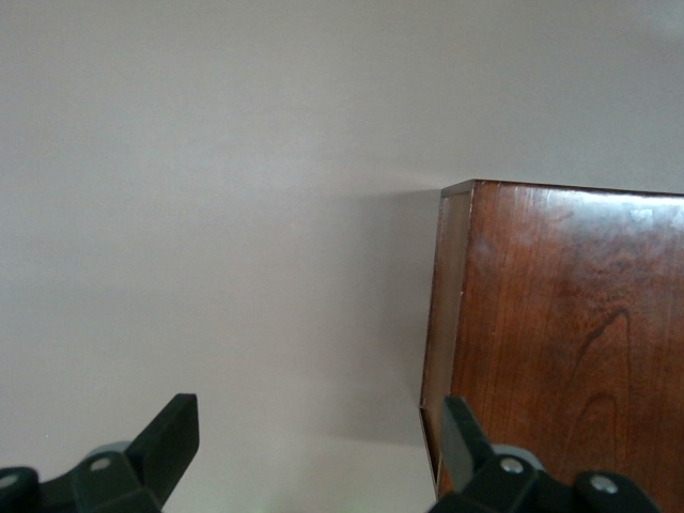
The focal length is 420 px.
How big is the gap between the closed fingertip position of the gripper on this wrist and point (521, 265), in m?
0.311

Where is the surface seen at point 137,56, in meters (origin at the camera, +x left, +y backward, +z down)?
(0.315, -0.622, -0.311)

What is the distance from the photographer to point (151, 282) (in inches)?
26.16

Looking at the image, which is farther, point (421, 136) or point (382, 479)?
point (382, 479)

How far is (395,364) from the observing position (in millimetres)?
648

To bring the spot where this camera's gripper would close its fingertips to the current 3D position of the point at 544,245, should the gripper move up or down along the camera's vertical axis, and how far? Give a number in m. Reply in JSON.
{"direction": "up", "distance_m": 0.078}

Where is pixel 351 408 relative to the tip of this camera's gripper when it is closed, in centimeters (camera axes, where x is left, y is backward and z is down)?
(-2.0, -49.9, 17.5)

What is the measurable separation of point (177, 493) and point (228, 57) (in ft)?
2.358

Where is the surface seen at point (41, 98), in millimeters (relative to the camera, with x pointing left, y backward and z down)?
(475, -642, -254)

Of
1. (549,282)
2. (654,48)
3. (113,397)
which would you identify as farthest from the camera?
(113,397)

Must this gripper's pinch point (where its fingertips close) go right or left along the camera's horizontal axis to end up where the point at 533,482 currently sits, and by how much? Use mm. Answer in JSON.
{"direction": "right", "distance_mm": 56}

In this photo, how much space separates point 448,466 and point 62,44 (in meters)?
0.788

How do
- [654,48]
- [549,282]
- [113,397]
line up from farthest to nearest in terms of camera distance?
[113,397] → [654,48] → [549,282]

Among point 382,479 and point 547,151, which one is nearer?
point 547,151

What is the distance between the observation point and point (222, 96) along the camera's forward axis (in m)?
0.620

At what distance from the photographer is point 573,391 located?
0.418 meters

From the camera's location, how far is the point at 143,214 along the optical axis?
652 millimetres

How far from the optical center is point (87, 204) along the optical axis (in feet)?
2.156

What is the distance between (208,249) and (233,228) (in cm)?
5.3

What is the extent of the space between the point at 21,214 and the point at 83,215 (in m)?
0.106

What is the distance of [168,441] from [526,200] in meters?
0.375

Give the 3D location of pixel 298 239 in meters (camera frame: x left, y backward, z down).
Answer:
(0.072, -0.638, -0.033)

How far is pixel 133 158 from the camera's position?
642mm

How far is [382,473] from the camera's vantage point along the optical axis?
0.672m

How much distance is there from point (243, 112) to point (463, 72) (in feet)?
1.074

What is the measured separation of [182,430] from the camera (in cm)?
13.6
